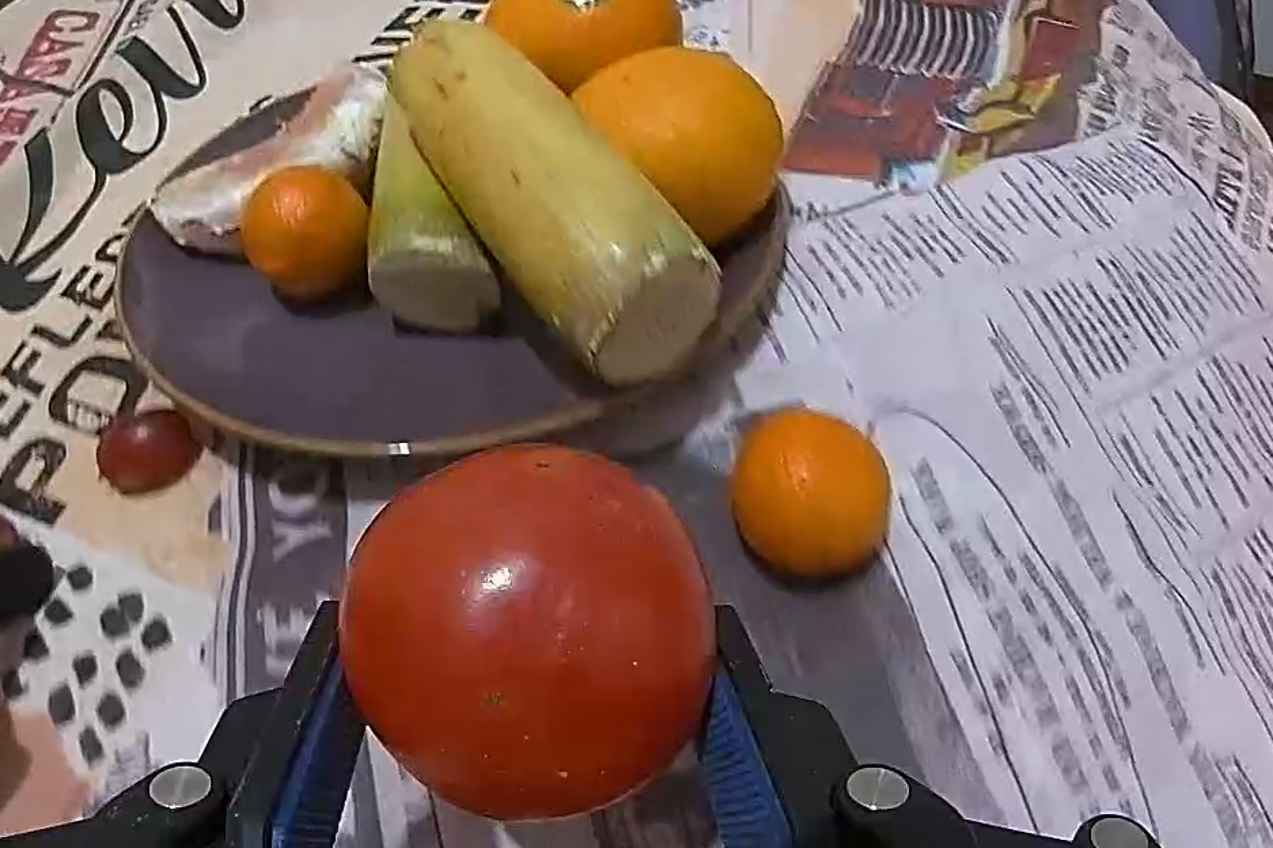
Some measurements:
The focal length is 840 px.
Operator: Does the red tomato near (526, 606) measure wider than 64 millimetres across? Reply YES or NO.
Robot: NO.
